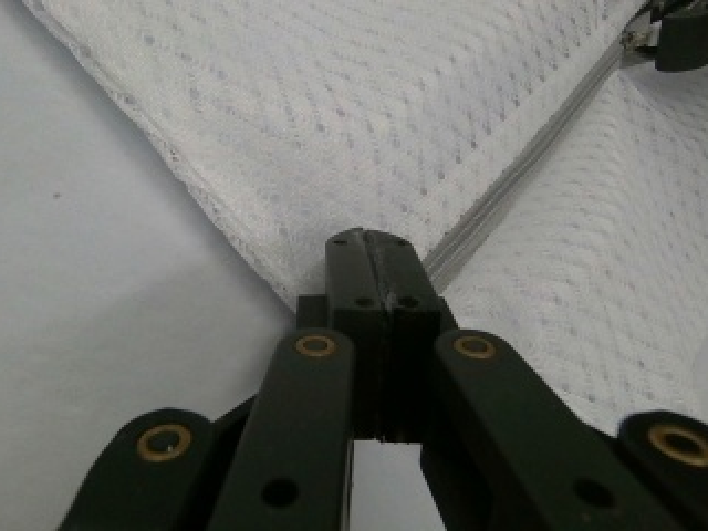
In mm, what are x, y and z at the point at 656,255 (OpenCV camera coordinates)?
(106, -4, 177)

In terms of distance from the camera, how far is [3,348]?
8.2 centimetres

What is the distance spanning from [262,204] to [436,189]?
0.050 metres

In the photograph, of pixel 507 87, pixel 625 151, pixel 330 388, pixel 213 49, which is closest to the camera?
pixel 330 388

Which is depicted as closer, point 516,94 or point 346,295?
point 346,295

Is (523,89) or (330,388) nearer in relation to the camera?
(330,388)

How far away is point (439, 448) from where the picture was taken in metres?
0.074

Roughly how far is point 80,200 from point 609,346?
0.147 m

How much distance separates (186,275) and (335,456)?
0.060 metres

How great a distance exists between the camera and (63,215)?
0.091 meters

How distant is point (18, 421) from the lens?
8.1 centimetres

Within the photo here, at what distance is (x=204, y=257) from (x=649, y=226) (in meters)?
0.157

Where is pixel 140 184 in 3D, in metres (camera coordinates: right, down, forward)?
(-0.045, -0.017, 0.099)

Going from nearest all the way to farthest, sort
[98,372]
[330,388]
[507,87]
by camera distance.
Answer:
[330,388]
[98,372]
[507,87]

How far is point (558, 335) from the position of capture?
0.438 feet

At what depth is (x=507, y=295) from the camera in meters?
0.128

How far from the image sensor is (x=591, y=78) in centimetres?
17.6

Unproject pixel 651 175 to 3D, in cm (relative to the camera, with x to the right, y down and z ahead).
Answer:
(10.9, -3.3, 18.5)

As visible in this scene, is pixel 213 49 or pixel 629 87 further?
pixel 629 87

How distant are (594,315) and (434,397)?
0.101 meters

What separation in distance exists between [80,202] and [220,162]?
0.030 metres

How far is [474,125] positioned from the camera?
14.3 centimetres

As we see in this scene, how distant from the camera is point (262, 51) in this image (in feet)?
0.379
